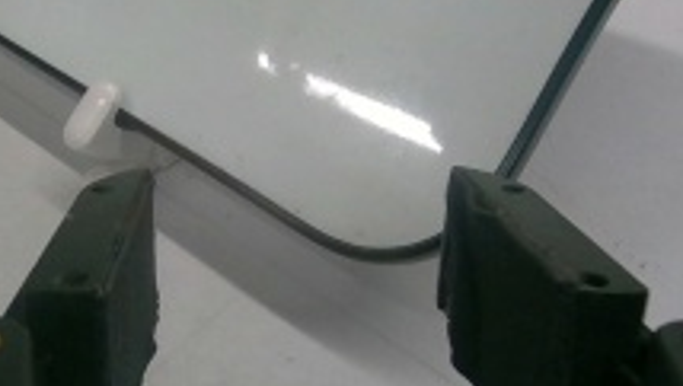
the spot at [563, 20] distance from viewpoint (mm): 167
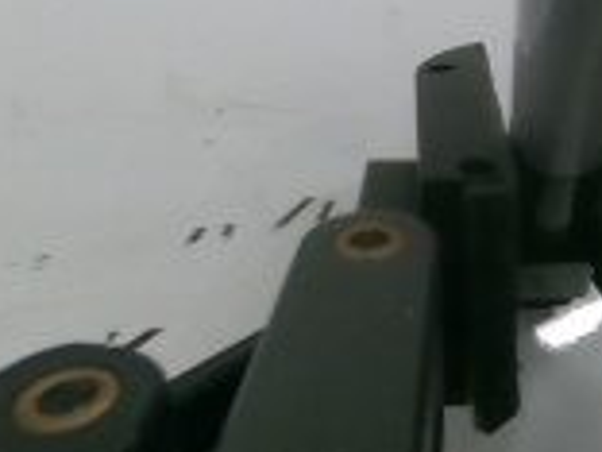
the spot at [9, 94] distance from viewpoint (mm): 118
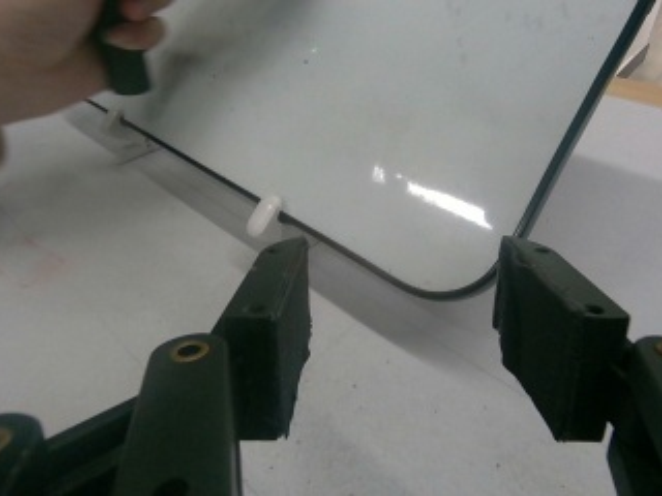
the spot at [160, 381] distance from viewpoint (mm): 64
